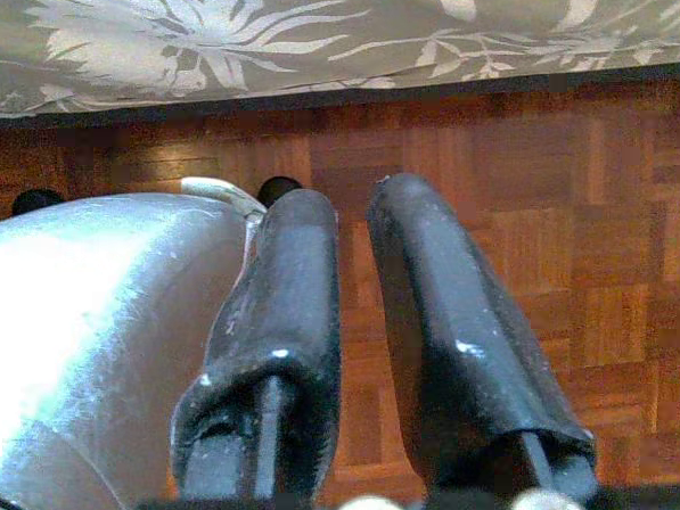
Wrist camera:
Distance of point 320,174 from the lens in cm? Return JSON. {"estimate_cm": 67.4}
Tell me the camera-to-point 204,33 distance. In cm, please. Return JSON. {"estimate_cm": 31.6}
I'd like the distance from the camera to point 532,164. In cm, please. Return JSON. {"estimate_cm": 69.1}
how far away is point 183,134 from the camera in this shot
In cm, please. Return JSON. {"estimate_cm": 64.5}
